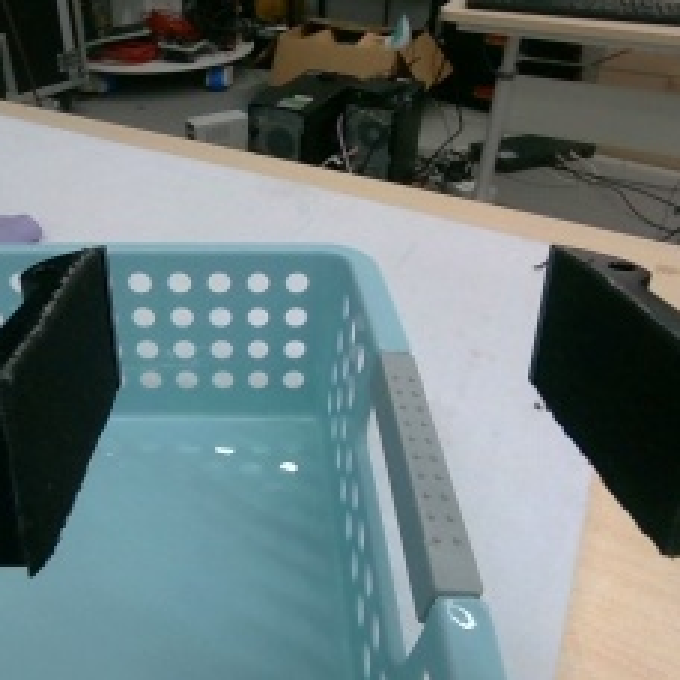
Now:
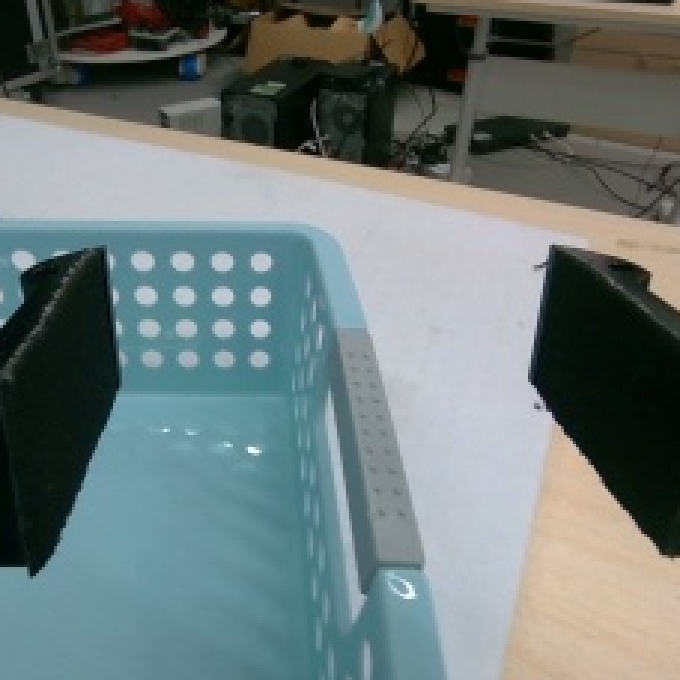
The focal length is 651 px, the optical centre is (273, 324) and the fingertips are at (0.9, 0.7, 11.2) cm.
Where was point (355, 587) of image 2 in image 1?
[409, 616]
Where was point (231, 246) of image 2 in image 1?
[267, 266]
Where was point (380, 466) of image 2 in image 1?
[432, 492]
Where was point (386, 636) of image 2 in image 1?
[449, 668]
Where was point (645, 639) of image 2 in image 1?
out of view
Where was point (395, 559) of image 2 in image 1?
[454, 588]
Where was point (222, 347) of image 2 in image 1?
[256, 368]
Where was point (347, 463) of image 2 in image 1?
[396, 488]
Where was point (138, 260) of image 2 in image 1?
[174, 282]
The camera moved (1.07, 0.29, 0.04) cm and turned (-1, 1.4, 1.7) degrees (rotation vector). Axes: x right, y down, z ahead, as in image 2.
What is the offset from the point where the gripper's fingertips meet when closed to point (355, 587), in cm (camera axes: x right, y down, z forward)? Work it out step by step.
In image 1: (409, 616)
Lens distortion: small
Corrected for the turn = (409, 616) rotated by (1, -1.4, -1.7) degrees = (400, 597)
Disparity in x = 400 - 355 = 45 px
Pixels from centre = 400 - 273 = 127 px
Depth = (focal length * move right - pixels from centre * move ahead) / disparity = (651 * 1.07 - 127 * 0.04) / 45 = (696.57 - 5.08) / 45 = 691.49 / 45 = 15.4 cm
Right of the camera = (x - centre x) * depth / focal length = (355 - 273) * 15.4 / 651 = 1.9 cm
Down from the camera = (y - centre y) * depth / focal length = (587 - 324) * 15.4 / 651 = 6.2 cm
From the fingertips = (right, down, depth) - fingertips = (1.9, 6.2, 15.4) - (0.9, 0.7, 11.2) = (1.0, 5.5, 4.2) cm
Between the fingers? no
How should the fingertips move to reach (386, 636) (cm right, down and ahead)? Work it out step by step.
In image 1: (449, 668)
Lens distortion: small
Corrected for the turn = (449, 668) rotated by (1, -1.4, -1.7) degrees = (440, 646)
Disparity in x = 440 - 386 = 54 px
Pixels from centre = 440 - 273 = 167 px
Depth = (focal length * move right - pixels from centre * move ahead) / disparity = (651 * 1.07 - 167 * 0.04) / 54 = (696.57 - 6.68) / 54 = 689.89 / 54 = 12.8 cm
Right of the camera = (x - centre x) * depth / focal length = (386 - 273) * 12.8 / 651 = 2.2 cm
Down from the camera = (y - centre y) * depth / focal length = (636 - 324) * 12.8 / 651 = 6.1 cm
From the fingertips = (right, down, depth) - fingertips = (2.2, 6.1, 12.8) - (0.9, 0.7, 11.2) = (1.3, 5.4, 1.6) cm
Between the fingers? no
